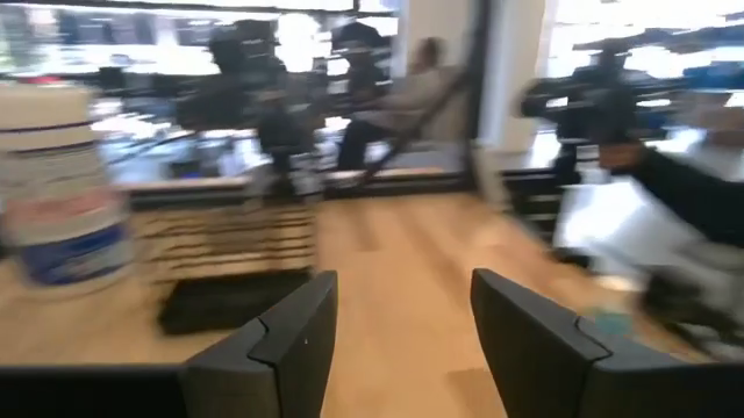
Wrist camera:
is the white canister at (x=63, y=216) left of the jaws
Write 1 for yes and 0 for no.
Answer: 1
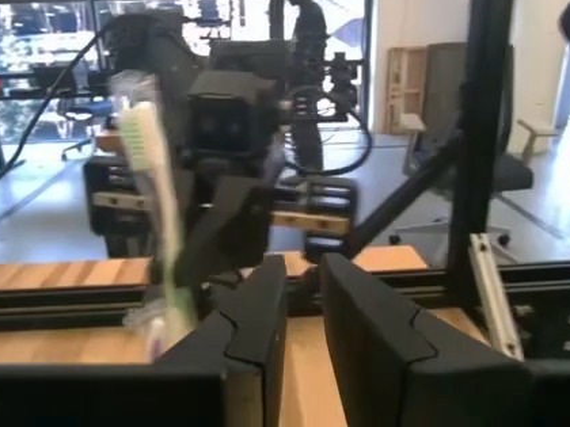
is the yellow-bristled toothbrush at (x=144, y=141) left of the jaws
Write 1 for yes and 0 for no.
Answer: 1
